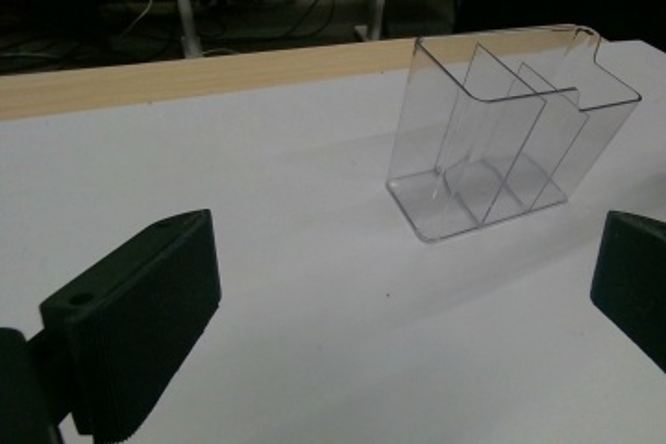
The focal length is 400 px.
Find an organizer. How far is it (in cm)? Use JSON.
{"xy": [504, 139], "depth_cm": 19.7}
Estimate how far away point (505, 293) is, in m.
0.23
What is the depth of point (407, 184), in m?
0.25
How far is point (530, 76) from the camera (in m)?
0.25
